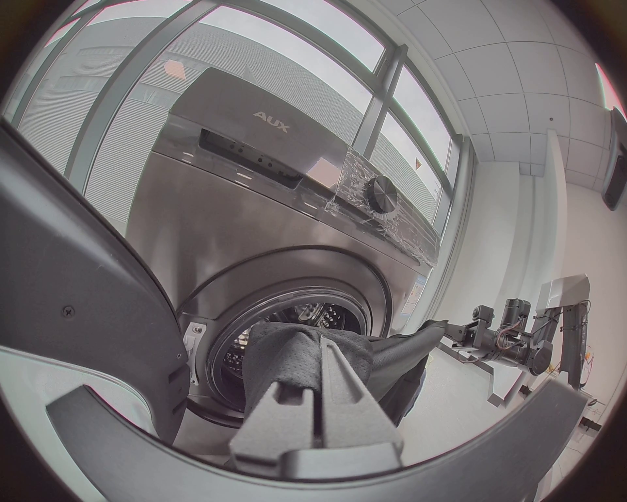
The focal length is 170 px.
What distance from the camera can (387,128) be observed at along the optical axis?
3.594 ft

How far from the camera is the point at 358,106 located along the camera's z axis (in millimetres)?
1017

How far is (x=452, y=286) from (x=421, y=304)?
58.7 centimetres

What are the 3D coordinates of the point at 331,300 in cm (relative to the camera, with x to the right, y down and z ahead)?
(3.1, 8.1, 26.7)

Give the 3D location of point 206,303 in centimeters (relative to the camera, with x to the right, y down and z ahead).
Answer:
(-13.3, 6.6, 18.7)

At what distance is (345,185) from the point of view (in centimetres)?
21.7

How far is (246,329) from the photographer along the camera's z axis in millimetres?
215

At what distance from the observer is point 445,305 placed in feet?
5.93

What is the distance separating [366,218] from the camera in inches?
9.74

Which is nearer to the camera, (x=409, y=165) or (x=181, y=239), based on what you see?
(x=181, y=239)

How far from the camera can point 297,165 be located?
18.0 centimetres

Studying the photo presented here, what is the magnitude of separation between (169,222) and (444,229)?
2.31m

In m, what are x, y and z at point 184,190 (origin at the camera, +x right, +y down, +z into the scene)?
(-0.132, -0.062, 0.145)

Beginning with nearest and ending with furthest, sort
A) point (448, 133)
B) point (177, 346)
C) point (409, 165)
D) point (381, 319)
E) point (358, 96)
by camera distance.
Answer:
1. point (177, 346)
2. point (381, 319)
3. point (358, 96)
4. point (409, 165)
5. point (448, 133)

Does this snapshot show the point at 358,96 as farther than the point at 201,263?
Yes

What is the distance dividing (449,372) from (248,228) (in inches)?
85.57

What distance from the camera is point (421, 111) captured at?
1258 mm

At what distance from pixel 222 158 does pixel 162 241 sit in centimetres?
11.0

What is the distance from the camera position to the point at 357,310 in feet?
1.00

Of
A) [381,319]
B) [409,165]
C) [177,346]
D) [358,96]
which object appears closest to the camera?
[177,346]

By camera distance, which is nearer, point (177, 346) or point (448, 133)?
point (177, 346)

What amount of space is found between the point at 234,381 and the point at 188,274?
0.934 ft

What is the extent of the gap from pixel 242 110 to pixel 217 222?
125mm
